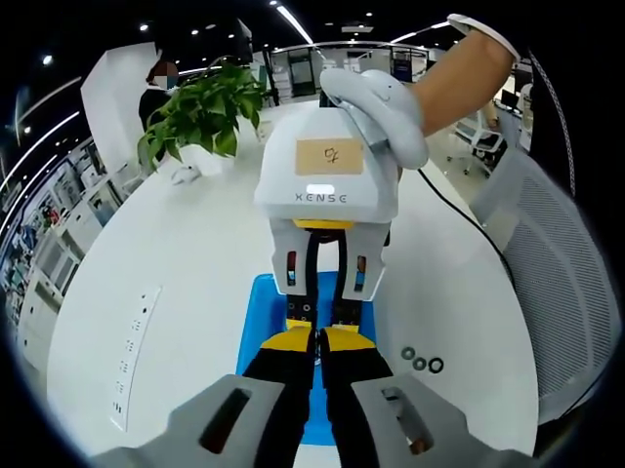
Operator: The spot at pixel (369, 114) or the spot at pixel (436, 361): which one is farther away from the camera?
Robot: the spot at pixel (436, 361)
Operator: The spot at pixel (159, 133) or the spot at pixel (365, 136): which one is farther away from the camera?
Robot: the spot at pixel (159, 133)
Operator: The spot at pixel (394, 226) or the spot at pixel (310, 154): which one is farther away from the camera?
Robot: the spot at pixel (394, 226)
Operator: The spot at pixel (365, 85) is how far from the camera in mm?
Robot: 71 mm
